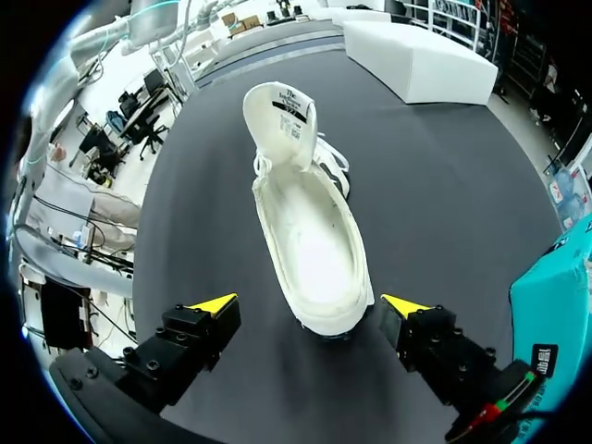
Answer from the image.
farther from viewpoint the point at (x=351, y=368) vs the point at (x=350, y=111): point at (x=350, y=111)
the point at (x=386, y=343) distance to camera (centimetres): 18.2
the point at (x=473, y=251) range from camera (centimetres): 19.4
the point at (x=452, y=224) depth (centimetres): 21.4
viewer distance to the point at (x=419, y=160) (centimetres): 25.9
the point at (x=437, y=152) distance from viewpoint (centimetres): 25.9
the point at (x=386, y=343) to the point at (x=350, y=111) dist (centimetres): 39.0
